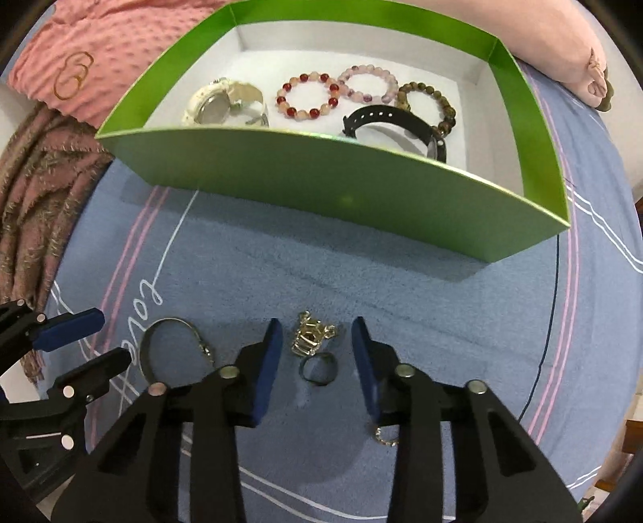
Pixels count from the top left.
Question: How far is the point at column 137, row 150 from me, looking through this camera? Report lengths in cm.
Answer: Approximately 11.1 centimeters.

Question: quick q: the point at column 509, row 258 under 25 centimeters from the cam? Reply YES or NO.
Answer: YES

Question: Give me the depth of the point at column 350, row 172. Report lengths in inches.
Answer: Estimated at 3.8 inches.

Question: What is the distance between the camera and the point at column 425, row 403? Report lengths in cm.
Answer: Maybe 6.1 centimeters.

